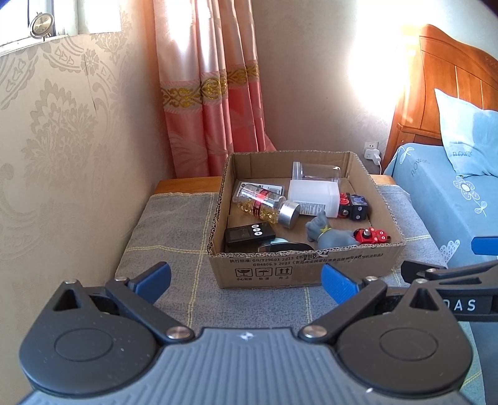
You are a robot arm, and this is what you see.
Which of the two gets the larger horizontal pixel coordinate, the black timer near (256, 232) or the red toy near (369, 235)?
the red toy
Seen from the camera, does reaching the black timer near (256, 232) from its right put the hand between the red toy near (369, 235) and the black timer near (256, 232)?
yes
